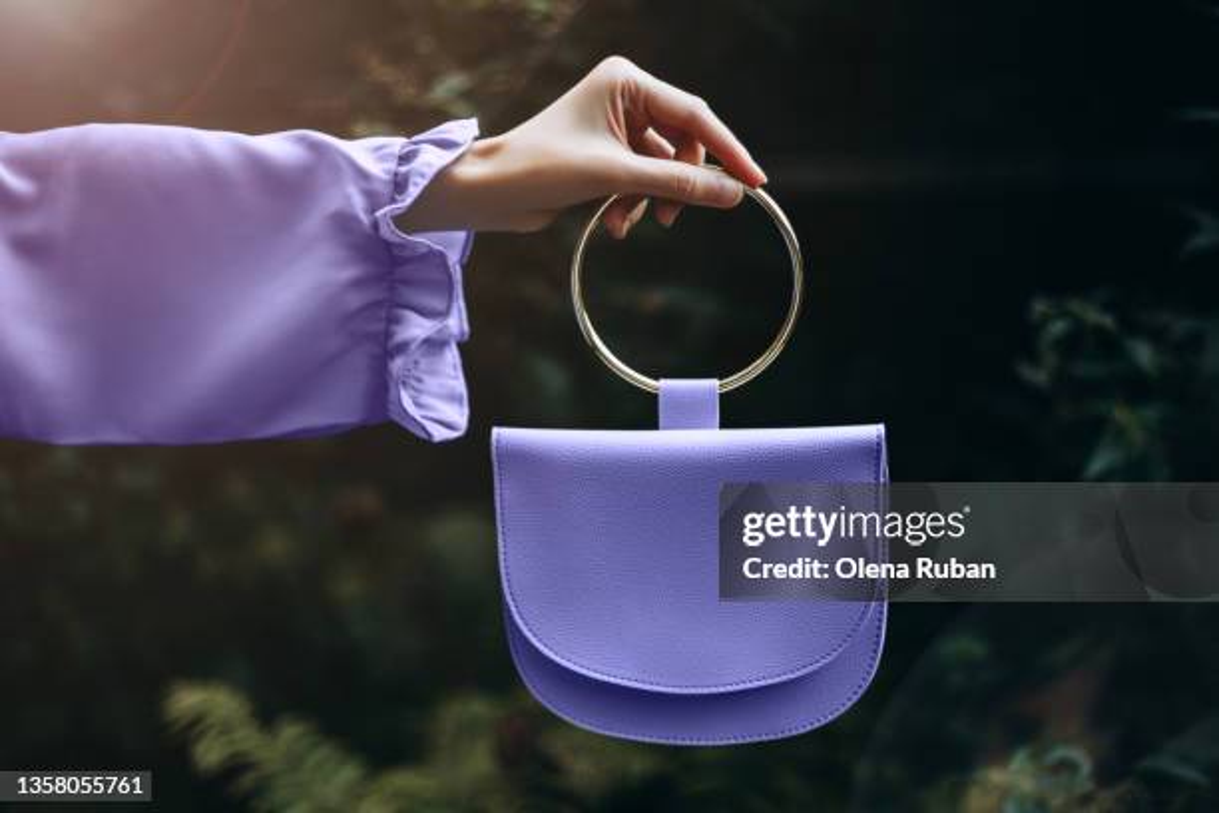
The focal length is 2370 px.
the ruffled sleeve cuff at pixel 427,295 depth (from camera) - 113.1 centimetres
depth reading for the metal ring at pixel 733,377 - 107.5 centimetres
viewer distance to the surface at 586,168 - 109.0 centimetres
